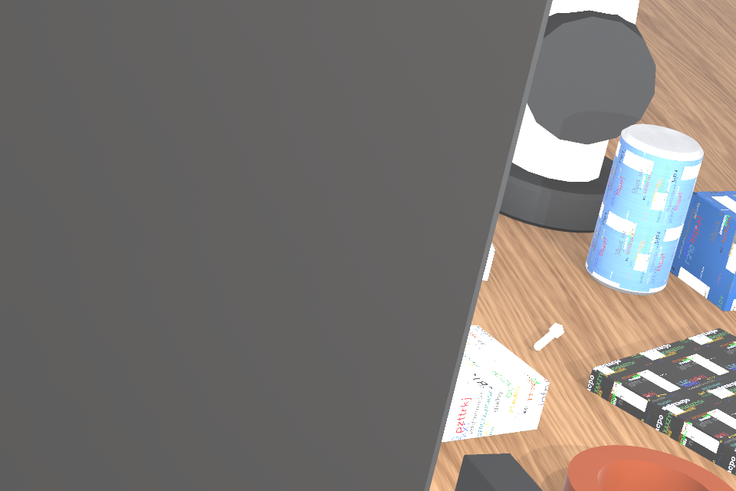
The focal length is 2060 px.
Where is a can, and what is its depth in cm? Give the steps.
Location: (644, 209)
Edges: (620, 290), (666, 127)
Size in the image = √((666 - 620)² + (290 - 127)²) = 169 px
Physical size ≈ 13.3 cm
Depth = focal length × physical size / size in the image = 2060 × 13.3 / 169 = 162.1 cm
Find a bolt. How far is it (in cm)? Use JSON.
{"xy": [549, 336], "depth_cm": 149.4}
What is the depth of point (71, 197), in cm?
89.9
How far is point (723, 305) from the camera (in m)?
1.63
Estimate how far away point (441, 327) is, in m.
0.84
